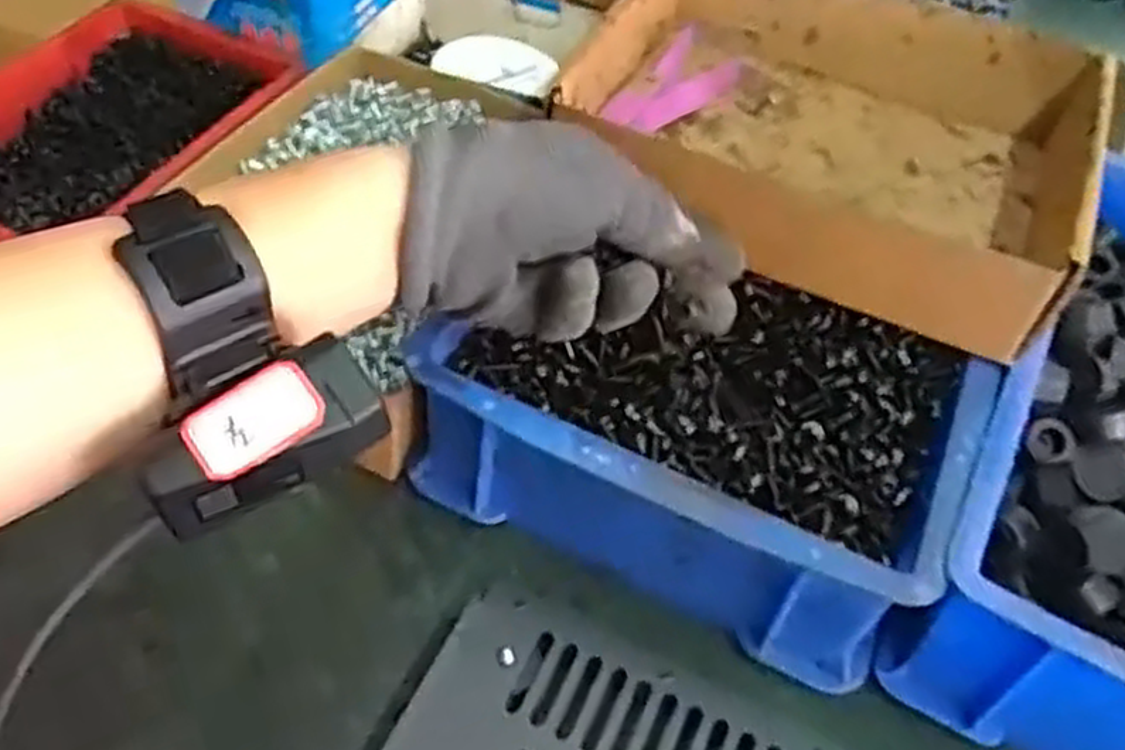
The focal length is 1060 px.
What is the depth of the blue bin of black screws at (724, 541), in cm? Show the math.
Edges: (408, 478), (955, 519)
Physical span ≈ 22.6 cm
Apparent span = √((955 - 408)² + (519 - 478)²) = 549 px
Distance from the camera = focal length × physical span / apparent span = 1060 × 22.6 / 549 = 43.6 cm
